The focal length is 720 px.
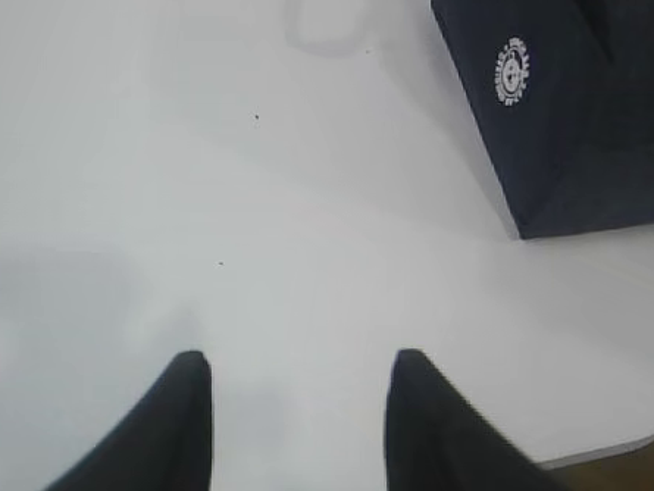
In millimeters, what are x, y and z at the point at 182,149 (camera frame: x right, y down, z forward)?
(-93, -62, 460)

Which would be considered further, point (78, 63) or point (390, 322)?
point (78, 63)

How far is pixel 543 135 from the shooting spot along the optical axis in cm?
35.5

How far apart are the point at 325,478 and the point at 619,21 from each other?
22.9 centimetres

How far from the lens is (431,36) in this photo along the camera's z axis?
19.45 inches

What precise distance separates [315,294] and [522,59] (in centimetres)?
16.1

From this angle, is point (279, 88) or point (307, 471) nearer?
point (307, 471)

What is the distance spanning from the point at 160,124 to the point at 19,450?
22.1cm

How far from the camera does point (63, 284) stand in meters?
0.410

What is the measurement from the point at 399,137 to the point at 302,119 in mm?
65

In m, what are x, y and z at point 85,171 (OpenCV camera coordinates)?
(-0.156, -0.048, 0.458)

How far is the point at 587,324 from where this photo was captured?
1.201 feet

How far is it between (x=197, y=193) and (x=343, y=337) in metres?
0.134

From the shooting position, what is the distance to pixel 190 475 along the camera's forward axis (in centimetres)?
10.1

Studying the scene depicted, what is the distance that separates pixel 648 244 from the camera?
0.387 m

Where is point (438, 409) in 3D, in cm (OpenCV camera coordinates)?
(1.5, 2.2, 9.9)

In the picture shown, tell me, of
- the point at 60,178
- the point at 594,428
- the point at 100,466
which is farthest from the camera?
the point at 60,178

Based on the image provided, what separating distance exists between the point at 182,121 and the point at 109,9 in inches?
5.81

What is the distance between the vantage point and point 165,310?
15.50 inches

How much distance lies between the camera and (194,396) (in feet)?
0.334

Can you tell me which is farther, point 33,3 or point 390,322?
point 33,3

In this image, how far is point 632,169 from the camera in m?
0.333

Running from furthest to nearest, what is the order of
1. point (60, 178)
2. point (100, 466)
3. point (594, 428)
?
point (60, 178) > point (594, 428) > point (100, 466)
